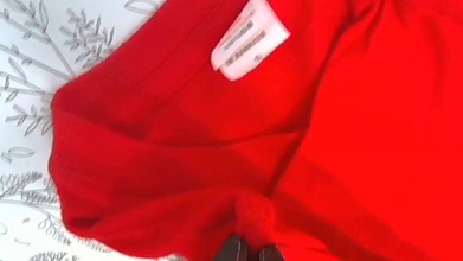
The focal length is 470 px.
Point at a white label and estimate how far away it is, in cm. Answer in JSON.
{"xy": [257, 31], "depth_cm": 15.1}
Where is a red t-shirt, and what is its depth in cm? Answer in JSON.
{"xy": [436, 144], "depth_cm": 21.4}
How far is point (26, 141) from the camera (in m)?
0.18
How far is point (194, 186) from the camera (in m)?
0.20
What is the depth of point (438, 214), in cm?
23.6
